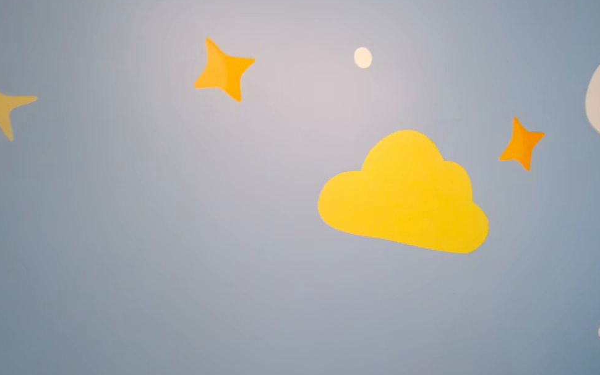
how much farther is pixel (453, 99) compared to pixel (54, 125)
I need it in inches. Roughly 4.2 inches.
Distance from camera to pixel (373, 117) minus distance to pixel (96, 52): what is it (inches)? It's 2.8 inches farther away.
Camera distance of pixel (145, 131) (inches)? 18.2 inches.
How far is pixel (346, 177) from me, looking through this camera (inches)? Close to 20.3 inches.
Tell me the distance from the camera to pixel (467, 187). I need it in inches. Close to 22.0 inches.
